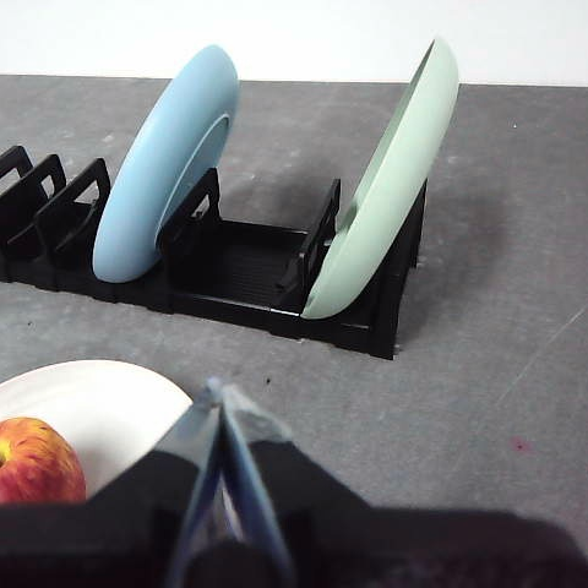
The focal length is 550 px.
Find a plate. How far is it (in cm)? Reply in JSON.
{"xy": [181, 137], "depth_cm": 34.9}
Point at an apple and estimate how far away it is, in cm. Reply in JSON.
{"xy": [18, 459], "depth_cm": 28.4}
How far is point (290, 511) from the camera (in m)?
0.072
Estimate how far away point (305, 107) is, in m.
0.720
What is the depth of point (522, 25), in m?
0.644
